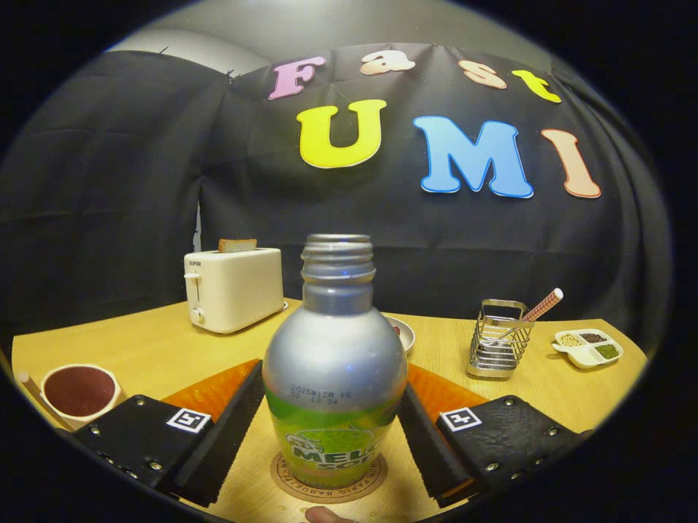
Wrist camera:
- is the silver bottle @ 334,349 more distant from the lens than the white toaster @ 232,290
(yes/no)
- no
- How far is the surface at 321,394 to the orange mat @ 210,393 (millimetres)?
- Roughly 62 mm.
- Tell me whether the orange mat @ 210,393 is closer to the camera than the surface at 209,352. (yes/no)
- yes
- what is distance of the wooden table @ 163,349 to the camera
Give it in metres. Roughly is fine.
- Approximately 0.27 m.
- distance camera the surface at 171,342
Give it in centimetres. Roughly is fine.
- I'd say 30 cm.
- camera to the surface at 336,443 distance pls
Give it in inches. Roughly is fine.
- About 3 in.
